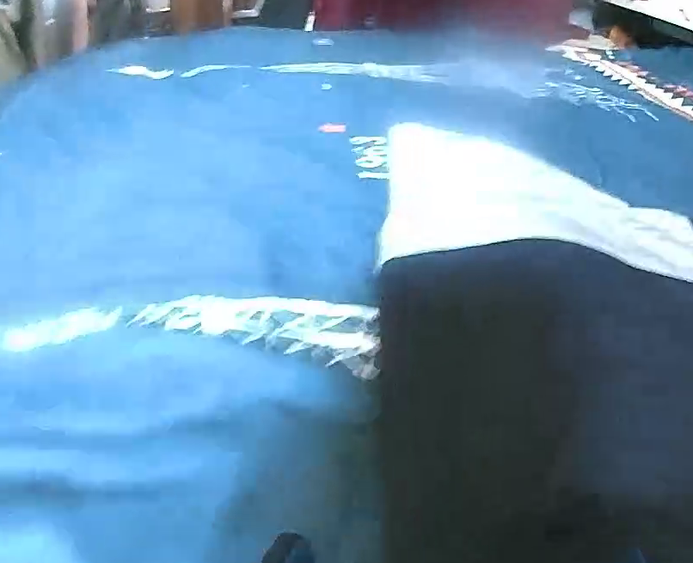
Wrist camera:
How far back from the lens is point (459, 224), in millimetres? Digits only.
296
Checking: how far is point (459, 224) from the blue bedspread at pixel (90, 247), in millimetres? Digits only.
236
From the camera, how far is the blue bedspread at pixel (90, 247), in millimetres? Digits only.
325
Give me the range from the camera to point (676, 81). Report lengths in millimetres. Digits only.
947
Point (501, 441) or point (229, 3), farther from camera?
point (229, 3)
